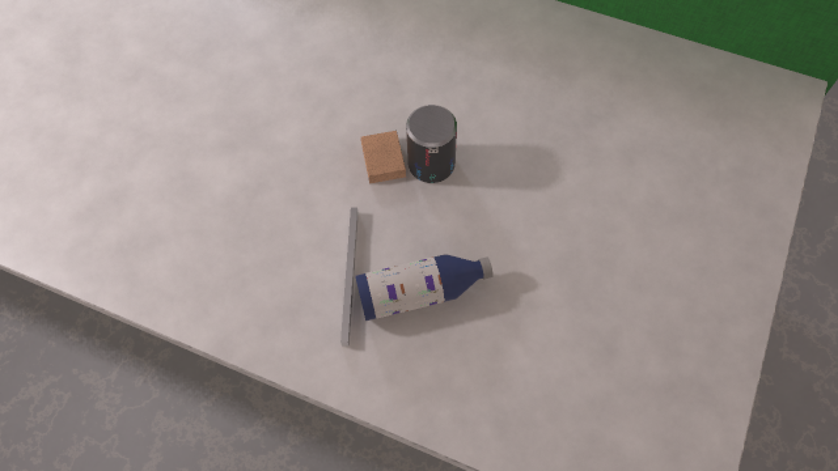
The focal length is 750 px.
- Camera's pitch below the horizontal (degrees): 64°
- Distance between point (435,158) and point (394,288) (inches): 8.2 in
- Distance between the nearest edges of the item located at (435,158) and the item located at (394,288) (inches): 5.4 in
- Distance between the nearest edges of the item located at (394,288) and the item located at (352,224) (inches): 0.3 in
